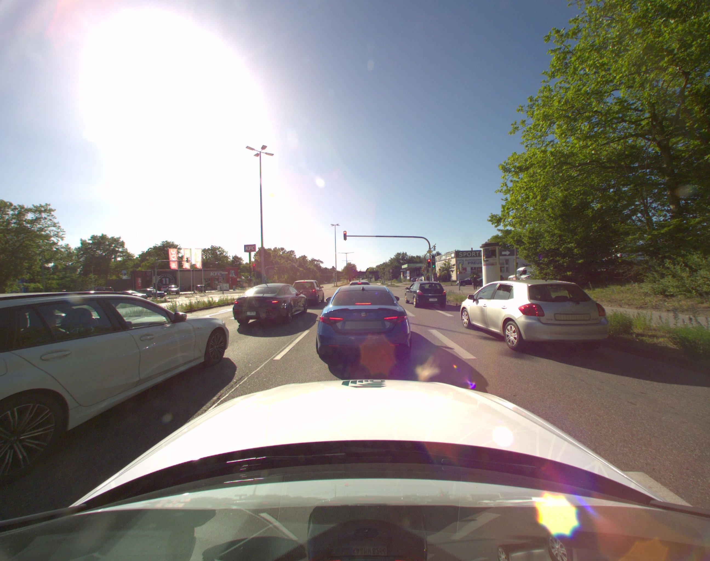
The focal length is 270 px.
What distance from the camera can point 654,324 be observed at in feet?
20.7

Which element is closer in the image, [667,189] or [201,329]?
[201,329]

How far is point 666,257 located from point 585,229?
5.49 metres

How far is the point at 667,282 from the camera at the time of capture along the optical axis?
933 centimetres

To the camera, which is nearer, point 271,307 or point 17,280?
point 271,307

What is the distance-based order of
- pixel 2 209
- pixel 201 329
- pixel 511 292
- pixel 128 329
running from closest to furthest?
pixel 128 329, pixel 201 329, pixel 511 292, pixel 2 209

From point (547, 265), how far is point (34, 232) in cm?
3810

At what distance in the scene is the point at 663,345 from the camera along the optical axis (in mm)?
5112

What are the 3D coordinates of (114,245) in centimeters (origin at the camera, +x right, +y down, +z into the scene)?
(-7146, -975, 7750)

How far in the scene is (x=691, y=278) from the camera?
8872 mm

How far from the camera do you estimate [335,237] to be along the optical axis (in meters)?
61.8

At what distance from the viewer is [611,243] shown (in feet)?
44.5

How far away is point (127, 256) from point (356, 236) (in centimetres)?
8742

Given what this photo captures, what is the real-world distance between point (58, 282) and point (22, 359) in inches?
4493

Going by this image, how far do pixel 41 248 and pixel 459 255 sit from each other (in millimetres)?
56689

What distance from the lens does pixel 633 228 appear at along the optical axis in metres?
10.6

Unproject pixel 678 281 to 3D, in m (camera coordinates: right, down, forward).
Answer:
(11.11, 0.08, 9.27)

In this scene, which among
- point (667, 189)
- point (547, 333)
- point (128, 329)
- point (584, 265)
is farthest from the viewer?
point (584, 265)

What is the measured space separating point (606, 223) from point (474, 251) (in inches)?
1720

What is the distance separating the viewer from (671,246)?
991 centimetres

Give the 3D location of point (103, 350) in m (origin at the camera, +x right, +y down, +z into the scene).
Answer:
(-2.70, 0.75, 2.80)

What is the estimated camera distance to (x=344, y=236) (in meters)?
24.5

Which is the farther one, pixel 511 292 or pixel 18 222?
pixel 18 222
